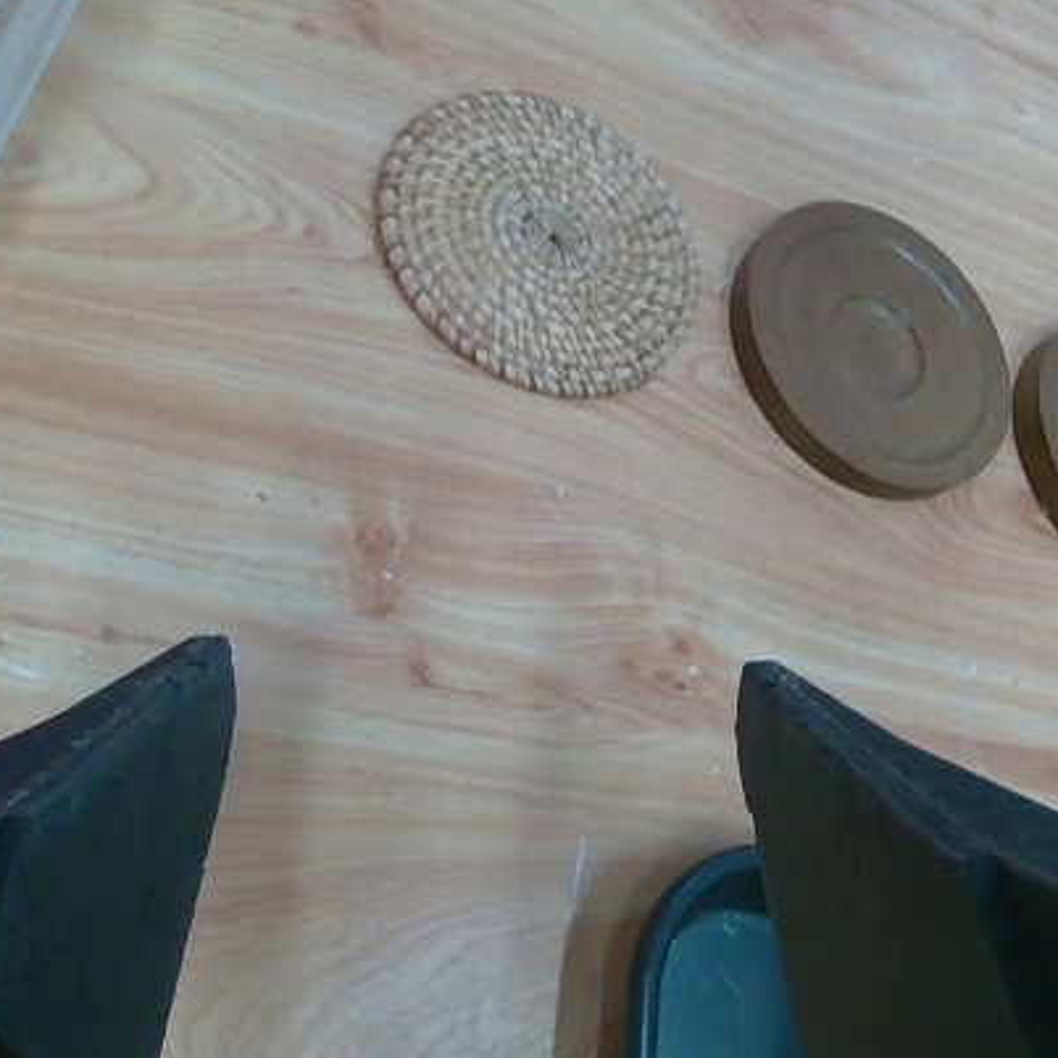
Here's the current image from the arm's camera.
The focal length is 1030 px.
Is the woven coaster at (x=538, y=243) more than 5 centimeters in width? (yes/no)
Yes.
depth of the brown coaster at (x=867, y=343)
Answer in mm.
The camera is 350 millimeters from the brown coaster at (x=867, y=343).
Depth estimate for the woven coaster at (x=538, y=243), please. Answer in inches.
Maybe 12 inches.
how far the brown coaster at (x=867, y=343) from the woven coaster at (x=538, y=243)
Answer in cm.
Roughly 12 centimeters in a straight line.
